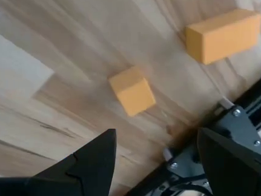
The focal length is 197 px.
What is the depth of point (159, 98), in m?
0.227
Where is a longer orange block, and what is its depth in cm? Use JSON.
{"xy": [223, 35], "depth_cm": 17.2}
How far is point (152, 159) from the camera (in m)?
0.286
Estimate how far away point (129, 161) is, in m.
0.272
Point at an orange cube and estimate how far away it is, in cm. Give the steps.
Location: (132, 91)
Opposite edges: (122, 71), (143, 111)
Apparent size = sqrt((143 - 122)^2 + (111 - 71)^2) = 45 px
True size: about 4.3 cm
Depth = focal length * true size / apparent size = 197 * 4.3 / 45 = 18.8 cm
